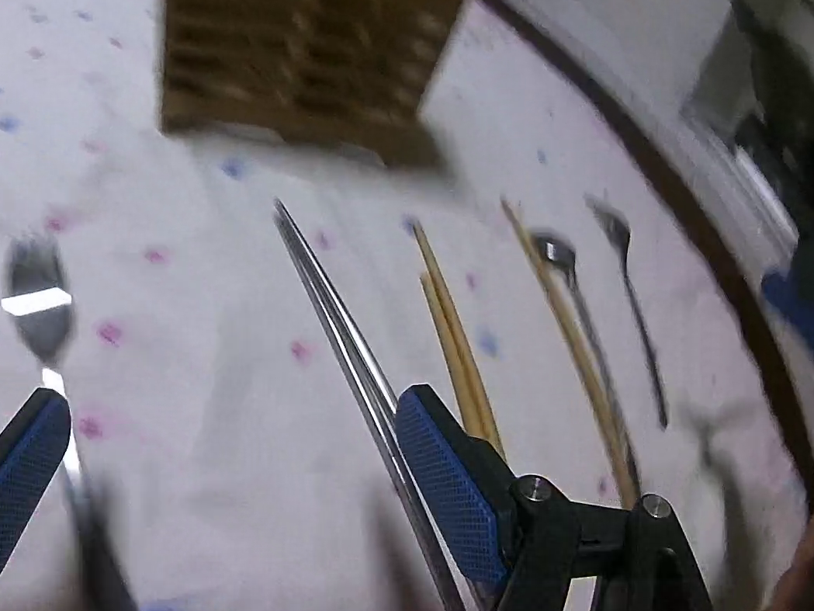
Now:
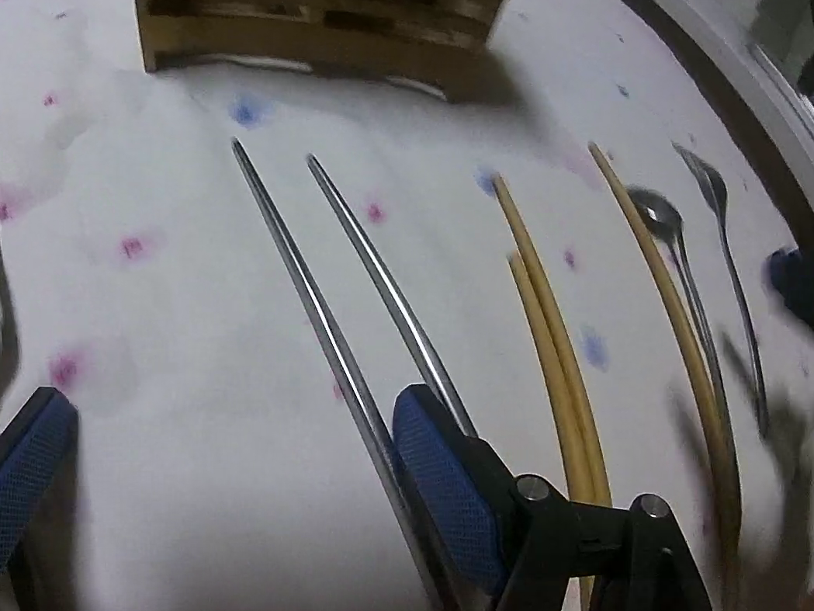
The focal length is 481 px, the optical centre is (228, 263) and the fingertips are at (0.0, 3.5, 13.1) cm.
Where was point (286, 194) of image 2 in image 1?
[262, 230]
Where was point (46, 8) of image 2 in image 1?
[78, 70]
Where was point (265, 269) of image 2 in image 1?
[249, 280]
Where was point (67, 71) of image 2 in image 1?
[98, 124]
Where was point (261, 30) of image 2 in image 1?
[247, 108]
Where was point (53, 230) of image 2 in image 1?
[96, 242]
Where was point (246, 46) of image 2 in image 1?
[235, 118]
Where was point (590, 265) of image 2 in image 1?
[489, 285]
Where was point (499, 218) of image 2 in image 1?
[415, 250]
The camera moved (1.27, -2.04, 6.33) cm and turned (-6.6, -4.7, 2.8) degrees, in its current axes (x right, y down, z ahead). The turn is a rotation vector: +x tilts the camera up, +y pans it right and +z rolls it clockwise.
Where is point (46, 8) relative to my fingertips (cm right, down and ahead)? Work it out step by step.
In image 1: (78, 70)
Lens distortion: too large to triangulate
Depth ~ 21.0 cm
Right of the camera ~ -9.3 cm
Down from the camera ~ -13.1 cm
From the fingertips = (right, down, depth) - fingertips = (-9.3, -13.1, 21.0) - (0.0, 3.5, 13.1) = (-9.3, -16.6, 7.9) cm
Would closing now pinch that exact spot? no
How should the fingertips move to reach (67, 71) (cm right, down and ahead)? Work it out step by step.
In image 1: (98, 124)
Lens distortion: too large to triangulate
Depth ~ 18.2 cm
Right of the camera ~ -6.7 cm
Down from the camera ~ -8.1 cm
From the fingertips = (right, down, depth) - fingertips = (-6.7, -8.1, 18.2) - (0.0, 3.5, 13.1) = (-6.7, -11.6, 5.1) cm
Would closing now pinch that exact spot? no
